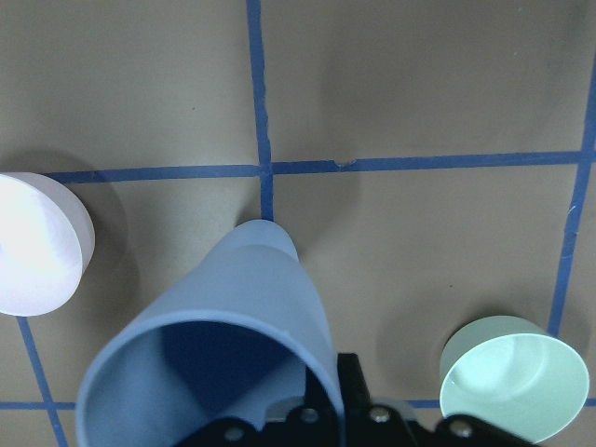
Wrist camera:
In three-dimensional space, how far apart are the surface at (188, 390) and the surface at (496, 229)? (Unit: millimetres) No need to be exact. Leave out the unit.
270
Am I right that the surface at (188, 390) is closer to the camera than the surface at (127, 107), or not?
Yes.
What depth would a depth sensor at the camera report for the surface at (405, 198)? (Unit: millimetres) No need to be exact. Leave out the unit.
339
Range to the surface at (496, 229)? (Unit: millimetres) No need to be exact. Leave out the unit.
344
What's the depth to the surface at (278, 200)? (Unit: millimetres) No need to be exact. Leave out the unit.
345
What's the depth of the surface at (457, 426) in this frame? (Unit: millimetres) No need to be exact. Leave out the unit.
104
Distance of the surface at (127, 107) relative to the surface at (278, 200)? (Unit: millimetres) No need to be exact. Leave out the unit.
134
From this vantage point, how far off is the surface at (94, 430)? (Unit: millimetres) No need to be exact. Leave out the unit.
130
